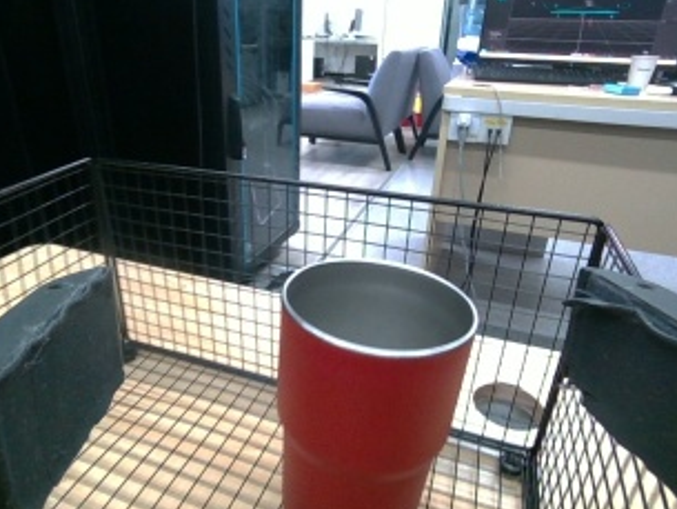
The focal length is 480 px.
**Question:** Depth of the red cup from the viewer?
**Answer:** Approximately 0.6 feet.

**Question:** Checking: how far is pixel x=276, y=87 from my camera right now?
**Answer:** Roughly 5.9 feet from the viewpoint.

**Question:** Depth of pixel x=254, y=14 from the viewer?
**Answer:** The depth is 5.1 feet.

